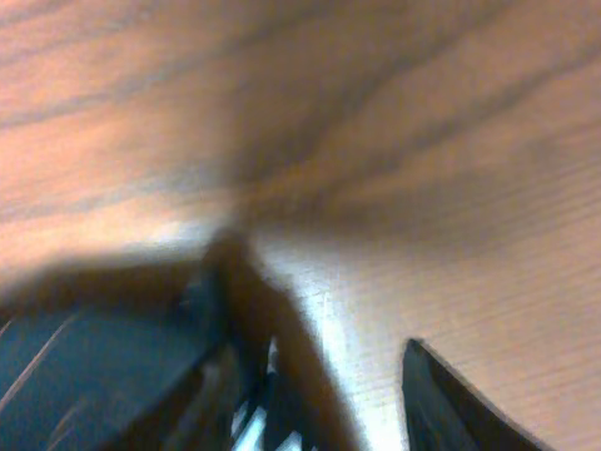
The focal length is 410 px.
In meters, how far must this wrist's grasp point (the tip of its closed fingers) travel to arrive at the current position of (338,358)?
0.048

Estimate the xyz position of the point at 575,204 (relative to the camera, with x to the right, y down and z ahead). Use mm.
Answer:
(92, -7, 131)

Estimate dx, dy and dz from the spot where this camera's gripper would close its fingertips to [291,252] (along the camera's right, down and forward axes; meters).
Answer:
(-0.006, -0.026, 0.039)

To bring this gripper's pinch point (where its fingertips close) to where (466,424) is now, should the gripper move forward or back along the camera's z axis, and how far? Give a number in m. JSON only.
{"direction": "back", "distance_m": 0.037}

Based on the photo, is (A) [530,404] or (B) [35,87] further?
(A) [530,404]

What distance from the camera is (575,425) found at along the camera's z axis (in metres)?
0.146

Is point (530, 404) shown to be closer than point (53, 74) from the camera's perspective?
No

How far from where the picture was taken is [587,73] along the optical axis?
0.123m

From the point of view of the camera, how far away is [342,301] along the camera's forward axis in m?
0.137

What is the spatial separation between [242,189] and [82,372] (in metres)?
0.081

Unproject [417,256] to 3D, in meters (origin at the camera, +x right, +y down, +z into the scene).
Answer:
(0.039, 0.010, 0.134)

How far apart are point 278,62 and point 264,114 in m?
0.016

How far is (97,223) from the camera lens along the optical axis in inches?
5.17

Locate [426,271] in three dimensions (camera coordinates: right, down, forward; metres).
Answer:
(0.042, 0.015, 0.135)

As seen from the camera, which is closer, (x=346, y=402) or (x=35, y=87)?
(x=35, y=87)

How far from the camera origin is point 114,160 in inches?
5.03

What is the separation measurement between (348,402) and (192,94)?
116mm

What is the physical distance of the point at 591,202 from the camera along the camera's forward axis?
0.429ft

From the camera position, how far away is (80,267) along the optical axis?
0.134 m

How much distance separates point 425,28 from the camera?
0.395ft

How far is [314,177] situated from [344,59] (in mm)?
37

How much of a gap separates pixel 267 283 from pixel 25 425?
0.313ft

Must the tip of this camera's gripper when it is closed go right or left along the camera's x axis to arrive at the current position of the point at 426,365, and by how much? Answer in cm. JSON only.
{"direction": "right", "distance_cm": 2.1}

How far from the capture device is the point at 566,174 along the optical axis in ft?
0.423
